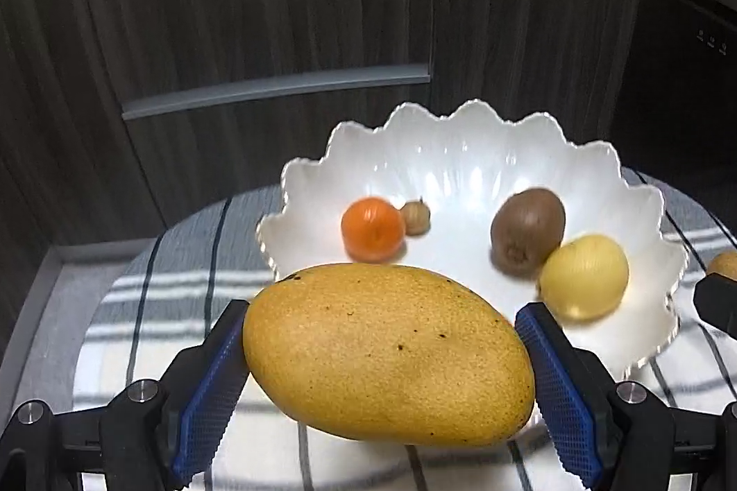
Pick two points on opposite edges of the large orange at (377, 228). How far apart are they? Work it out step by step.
Physical size ~ 4.4 cm
Edge pixels: (342, 237), (403, 222)
Size in the image = sqrt((403 - 342)**2 + (237 - 222)**2) = 63 px
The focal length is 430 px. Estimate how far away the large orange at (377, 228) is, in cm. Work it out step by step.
Distance = focal length * physical size / size in the image = 430 * 4.4 / 63 = 30.0 cm
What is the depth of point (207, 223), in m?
0.36
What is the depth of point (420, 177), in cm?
36.4
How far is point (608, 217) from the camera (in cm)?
30.4
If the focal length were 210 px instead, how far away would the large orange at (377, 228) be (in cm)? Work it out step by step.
Distance = focal length * physical size / size in the image = 210 * 4.4 / 63 = 14.7 cm
